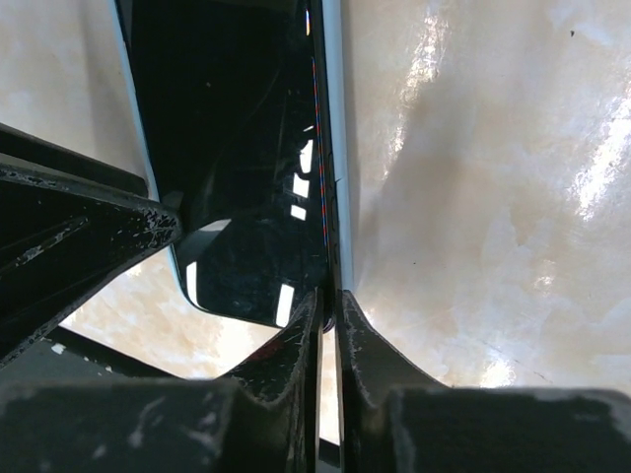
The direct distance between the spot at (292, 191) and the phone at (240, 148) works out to 0.023 meters.
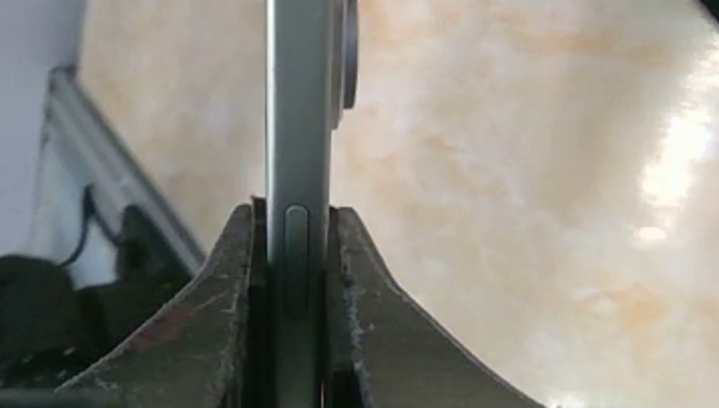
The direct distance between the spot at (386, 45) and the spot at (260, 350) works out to 0.341 meters.
